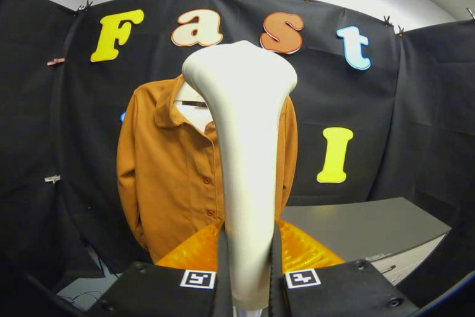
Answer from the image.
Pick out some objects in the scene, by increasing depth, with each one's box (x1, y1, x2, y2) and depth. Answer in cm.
1. brown button-up shirt: [116, 75, 297, 262], 42.7 cm
2. white mannequin: [174, 81, 213, 134], 42.8 cm
3. yellow letter: [91, 9, 144, 62], 70.6 cm
4. yellow letter: [171, 9, 224, 47], 77.3 cm
5. blue and white letter: [337, 26, 371, 70], 83.8 cm
6. yellow letter: [317, 127, 353, 183], 90.5 cm

